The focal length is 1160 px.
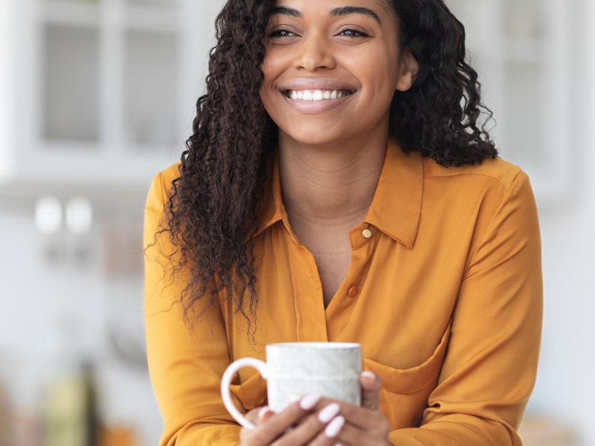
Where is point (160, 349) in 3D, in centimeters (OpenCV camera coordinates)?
(-18, 16, 148)

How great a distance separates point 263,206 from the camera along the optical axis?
1.62 m

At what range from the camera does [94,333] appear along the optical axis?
3414mm

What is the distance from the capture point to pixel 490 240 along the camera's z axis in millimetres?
1535

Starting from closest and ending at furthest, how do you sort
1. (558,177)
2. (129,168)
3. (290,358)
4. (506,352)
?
1. (290,358)
2. (506,352)
3. (129,168)
4. (558,177)

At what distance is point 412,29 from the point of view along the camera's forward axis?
5.43ft

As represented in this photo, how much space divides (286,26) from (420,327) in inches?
17.6

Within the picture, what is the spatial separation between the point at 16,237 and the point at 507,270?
6.99 feet

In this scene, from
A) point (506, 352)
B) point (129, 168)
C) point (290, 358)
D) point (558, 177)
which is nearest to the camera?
point (290, 358)

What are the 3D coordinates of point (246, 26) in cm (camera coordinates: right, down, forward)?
(-7, -27, 157)

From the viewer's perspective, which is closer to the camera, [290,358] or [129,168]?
[290,358]

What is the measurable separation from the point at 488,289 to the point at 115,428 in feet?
6.62

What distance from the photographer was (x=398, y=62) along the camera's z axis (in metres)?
1.65

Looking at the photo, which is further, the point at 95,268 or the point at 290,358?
the point at 95,268

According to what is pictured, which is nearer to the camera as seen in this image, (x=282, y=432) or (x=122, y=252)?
(x=282, y=432)

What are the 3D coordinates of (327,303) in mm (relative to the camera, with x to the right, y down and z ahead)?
(41, 109, 1572)

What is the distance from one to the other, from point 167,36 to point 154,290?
1.79 metres

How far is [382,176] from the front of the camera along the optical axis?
5.28ft

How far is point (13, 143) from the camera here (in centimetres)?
295

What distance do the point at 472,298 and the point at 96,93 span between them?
1835mm

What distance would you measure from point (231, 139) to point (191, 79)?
163cm

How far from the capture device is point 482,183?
1.58 m

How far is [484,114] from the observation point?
3589 mm
